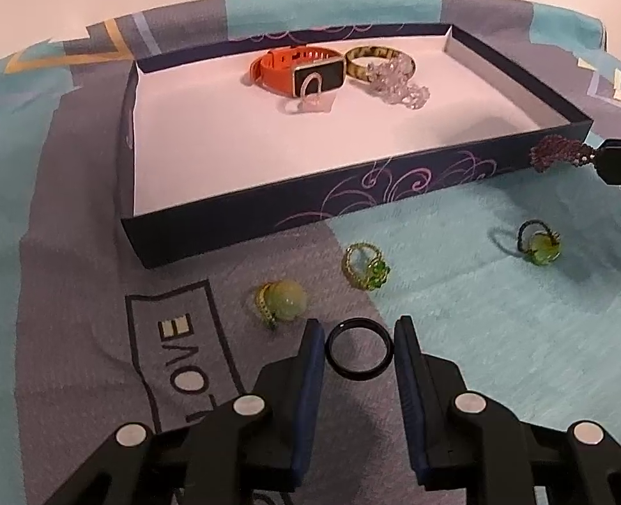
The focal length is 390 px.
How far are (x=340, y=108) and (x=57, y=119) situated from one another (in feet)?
0.75

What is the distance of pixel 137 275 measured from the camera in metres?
0.17

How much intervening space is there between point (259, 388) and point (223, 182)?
0.463 ft

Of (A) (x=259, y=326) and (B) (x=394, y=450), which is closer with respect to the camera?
(B) (x=394, y=450)

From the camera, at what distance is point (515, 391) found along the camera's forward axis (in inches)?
5.30

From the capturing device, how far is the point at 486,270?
17.4cm

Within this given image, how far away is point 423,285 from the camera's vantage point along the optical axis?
0.555 feet

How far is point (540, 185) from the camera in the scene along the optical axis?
214 millimetres

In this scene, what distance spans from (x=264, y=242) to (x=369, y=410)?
9.0 centimetres

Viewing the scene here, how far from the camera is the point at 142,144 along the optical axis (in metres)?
0.23

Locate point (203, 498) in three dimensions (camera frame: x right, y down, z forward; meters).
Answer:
(-0.020, 0.042, 0.056)

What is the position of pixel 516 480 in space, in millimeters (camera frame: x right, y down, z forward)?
(34, 41, 53)

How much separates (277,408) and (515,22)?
22.33 inches

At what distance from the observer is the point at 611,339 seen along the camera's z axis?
14.4 centimetres

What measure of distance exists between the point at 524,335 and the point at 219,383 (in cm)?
12.8

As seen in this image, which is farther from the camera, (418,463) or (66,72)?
(66,72)

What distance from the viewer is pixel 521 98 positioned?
0.27 meters

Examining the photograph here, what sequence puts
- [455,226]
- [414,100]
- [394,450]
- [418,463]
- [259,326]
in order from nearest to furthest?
1. [418,463]
2. [394,450]
3. [259,326]
4. [455,226]
5. [414,100]

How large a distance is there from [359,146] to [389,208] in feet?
0.17

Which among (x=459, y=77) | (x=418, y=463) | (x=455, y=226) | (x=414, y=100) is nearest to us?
(x=418, y=463)

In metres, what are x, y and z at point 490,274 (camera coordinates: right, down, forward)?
(0.085, 0.011, 0.172)

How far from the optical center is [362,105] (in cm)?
26.3

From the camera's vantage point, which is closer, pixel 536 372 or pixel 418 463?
pixel 418 463
